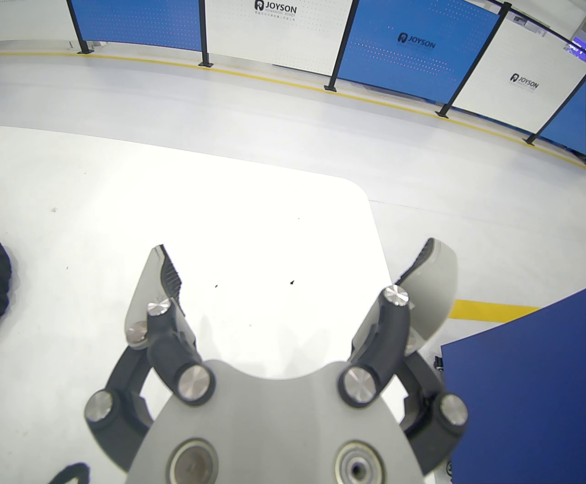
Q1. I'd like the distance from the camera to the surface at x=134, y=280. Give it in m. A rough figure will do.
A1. ~0.25 m

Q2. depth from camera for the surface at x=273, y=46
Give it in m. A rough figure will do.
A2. ~2.16 m

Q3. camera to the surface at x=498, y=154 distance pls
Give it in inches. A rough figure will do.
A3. ~84 in

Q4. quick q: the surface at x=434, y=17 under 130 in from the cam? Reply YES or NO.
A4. YES

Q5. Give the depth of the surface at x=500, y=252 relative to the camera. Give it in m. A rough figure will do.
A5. ~1.29 m

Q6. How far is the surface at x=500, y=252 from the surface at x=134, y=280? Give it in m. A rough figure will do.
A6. ~1.90 m

